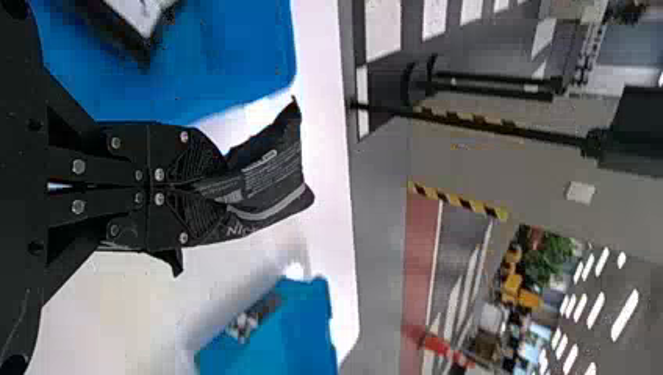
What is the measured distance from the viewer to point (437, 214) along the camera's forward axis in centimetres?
382.9

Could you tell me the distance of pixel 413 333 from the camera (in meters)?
4.451

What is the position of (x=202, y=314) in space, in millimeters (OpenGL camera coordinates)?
(-176, -176, -459)

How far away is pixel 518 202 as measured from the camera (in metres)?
2.327

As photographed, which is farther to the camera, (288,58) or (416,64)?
(416,64)

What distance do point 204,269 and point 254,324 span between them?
0.362 feet

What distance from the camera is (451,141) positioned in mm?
2435

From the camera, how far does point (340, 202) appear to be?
65.5 centimetres

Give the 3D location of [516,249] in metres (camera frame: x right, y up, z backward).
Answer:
(5.400, -1.845, -9.826)

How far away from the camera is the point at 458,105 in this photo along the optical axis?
248.7cm

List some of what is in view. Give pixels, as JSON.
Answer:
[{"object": "black packet", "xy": [269, 177]}]

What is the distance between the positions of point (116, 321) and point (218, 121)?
0.814ft

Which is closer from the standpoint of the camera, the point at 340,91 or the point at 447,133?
the point at 340,91

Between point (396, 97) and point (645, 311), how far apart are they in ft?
18.073

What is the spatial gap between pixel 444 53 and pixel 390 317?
2.602 metres

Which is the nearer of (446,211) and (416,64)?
(416,64)

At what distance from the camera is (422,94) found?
257.7 centimetres

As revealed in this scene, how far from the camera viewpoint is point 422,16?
2.304 m
